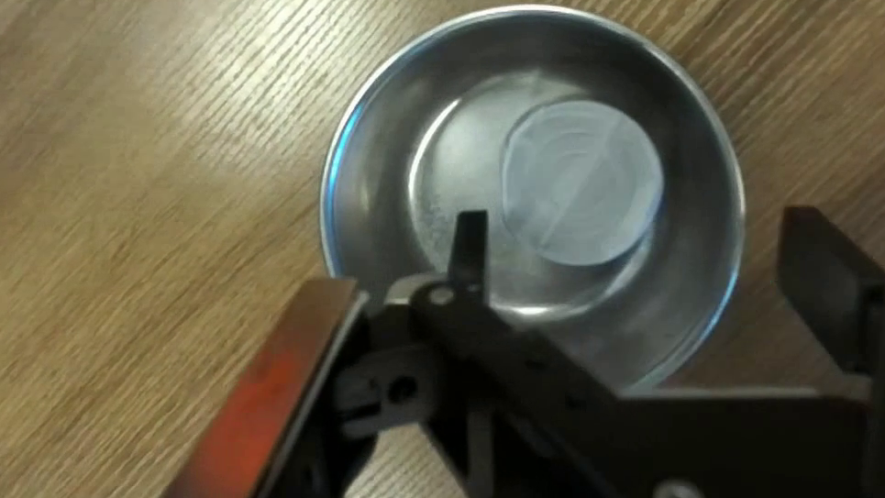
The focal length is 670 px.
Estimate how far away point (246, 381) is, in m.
0.095
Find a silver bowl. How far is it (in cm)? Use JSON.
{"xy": [374, 206], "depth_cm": 21.7}
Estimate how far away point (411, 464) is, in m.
0.251
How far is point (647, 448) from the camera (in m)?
0.077
